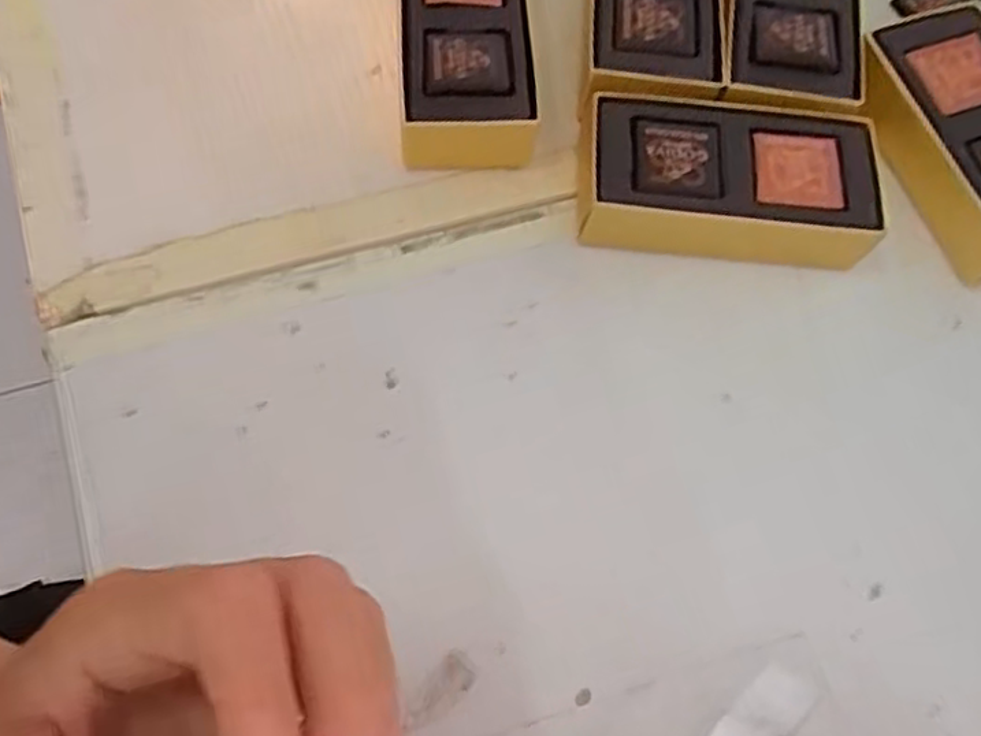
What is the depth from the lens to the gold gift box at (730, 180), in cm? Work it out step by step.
Edge pixels: (579, 167), (882, 198)
Actual size parallel to the image plane ≈ 12.4 cm
Size in pixels = sqrt((882 - 579)^2 + (198 - 167)^2) = 305 px
Focal length ≈ 880 px
Distance = focal length * actual size / size in pixels = 880 * 12.4 / 305 = 35.8 cm
